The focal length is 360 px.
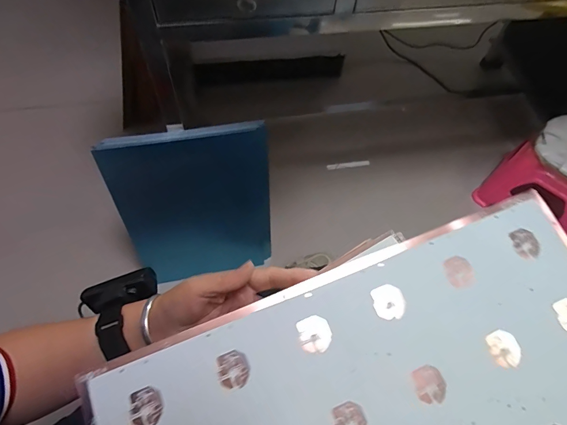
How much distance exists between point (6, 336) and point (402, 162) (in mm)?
1098

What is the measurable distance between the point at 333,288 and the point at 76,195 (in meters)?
1.214

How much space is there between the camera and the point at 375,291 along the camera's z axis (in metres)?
0.308

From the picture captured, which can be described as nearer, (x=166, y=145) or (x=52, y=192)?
(x=166, y=145)

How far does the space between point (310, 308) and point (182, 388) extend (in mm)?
116

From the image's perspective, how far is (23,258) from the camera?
1.280 metres

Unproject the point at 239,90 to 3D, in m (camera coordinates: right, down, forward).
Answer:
(-0.146, -0.412, 1.226)

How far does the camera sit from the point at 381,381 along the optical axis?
0.285m

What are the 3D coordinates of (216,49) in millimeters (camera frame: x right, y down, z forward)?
(-208, -505, 1131)

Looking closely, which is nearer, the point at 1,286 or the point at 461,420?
the point at 461,420

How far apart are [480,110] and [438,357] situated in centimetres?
115.2

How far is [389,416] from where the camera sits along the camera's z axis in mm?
276

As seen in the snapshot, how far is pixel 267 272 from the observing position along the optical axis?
328 millimetres

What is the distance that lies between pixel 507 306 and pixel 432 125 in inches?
43.43

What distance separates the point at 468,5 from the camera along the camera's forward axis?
58.2 cm

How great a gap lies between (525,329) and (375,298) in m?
0.126

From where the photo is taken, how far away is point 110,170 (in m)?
0.674

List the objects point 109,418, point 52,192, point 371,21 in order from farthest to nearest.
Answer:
1. point 52,192
2. point 371,21
3. point 109,418

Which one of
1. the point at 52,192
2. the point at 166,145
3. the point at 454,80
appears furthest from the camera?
the point at 454,80

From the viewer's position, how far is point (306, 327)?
0.299 metres

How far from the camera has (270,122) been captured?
3.614 ft

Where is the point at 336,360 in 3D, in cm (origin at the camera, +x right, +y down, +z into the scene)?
(4.3, 11.8, 29.1)

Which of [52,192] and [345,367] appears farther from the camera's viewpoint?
[52,192]
